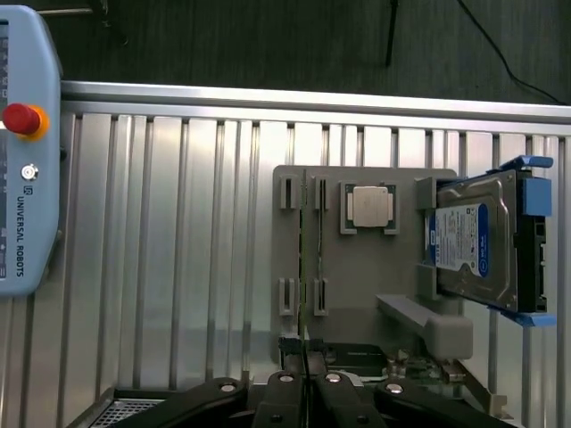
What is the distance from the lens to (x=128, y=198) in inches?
15.33

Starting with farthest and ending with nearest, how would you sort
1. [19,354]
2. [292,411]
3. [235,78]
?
[235,78]
[19,354]
[292,411]

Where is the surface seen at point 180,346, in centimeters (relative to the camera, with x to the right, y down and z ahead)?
(-11.4, 14.1, 38.3)

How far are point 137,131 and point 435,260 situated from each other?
1.149 ft

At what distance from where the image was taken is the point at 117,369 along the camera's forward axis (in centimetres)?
37.9

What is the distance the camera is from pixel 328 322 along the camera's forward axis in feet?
1.251

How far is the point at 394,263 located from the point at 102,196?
33.2 centimetres

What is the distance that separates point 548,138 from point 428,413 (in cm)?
44.6

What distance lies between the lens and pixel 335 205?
0.386 metres

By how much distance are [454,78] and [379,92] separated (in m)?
0.294

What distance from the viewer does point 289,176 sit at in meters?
0.366

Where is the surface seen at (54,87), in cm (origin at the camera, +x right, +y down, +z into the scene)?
(-23.3, -13.2, 35.2)

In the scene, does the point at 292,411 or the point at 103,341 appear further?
the point at 103,341

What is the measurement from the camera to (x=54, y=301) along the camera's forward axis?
1.245 ft

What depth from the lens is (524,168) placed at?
24.7 cm

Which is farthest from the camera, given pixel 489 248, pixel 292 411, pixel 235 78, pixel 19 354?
pixel 235 78

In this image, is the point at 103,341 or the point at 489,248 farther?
the point at 103,341

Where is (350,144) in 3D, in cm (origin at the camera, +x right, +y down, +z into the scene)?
(7.4, -8.3, 40.0)

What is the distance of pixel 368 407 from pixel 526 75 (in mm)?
1631

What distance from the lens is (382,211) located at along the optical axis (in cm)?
37.6

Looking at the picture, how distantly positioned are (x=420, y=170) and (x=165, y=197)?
0.287 meters

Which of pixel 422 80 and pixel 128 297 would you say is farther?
pixel 422 80

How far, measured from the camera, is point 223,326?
385mm
